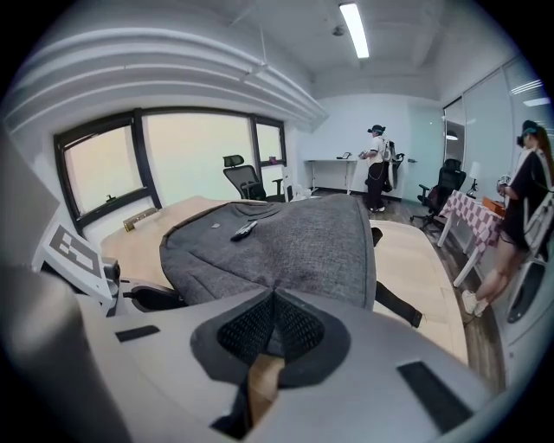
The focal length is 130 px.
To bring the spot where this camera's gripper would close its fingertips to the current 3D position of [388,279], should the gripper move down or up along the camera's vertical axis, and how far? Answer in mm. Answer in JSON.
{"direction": "down", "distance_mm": 40}

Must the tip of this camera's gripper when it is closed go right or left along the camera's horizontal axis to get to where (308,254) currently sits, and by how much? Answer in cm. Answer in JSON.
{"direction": "right", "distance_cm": 3.8}

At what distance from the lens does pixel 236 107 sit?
1.41 m

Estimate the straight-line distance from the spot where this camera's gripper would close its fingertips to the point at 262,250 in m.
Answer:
0.08

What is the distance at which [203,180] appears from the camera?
4.994 ft

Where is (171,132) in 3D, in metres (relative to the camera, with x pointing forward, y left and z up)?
(1.048, 1.165, 1.031)

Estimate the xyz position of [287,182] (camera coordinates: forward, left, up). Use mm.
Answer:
(1458, -133, 482)

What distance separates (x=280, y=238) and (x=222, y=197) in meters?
1.86

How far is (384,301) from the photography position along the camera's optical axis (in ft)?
0.47

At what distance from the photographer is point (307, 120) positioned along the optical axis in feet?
8.59

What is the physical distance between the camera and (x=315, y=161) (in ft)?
9.38

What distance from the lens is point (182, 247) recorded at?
0.25m

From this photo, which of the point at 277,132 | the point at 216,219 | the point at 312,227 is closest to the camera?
the point at 312,227

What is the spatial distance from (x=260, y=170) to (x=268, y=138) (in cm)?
70.2

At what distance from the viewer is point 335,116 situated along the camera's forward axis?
2.37 meters

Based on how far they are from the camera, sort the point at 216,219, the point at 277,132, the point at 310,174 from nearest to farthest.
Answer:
the point at 216,219, the point at 277,132, the point at 310,174

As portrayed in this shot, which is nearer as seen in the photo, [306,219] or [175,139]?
[306,219]

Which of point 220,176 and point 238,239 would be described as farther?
point 220,176

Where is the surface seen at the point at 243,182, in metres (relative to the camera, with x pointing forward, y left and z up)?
(1.675, 0.435, 0.573)

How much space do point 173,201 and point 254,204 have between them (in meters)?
1.40

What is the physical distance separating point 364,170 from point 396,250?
3172 mm

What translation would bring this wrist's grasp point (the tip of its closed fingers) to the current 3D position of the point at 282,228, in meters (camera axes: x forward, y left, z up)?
(0.068, -0.016, 0.048)

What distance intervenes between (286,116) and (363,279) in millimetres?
2859

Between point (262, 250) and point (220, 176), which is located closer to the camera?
point (262, 250)

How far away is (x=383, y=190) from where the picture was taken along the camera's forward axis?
2.21 metres

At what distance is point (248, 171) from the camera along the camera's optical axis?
5.975 ft

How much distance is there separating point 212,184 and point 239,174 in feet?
1.29
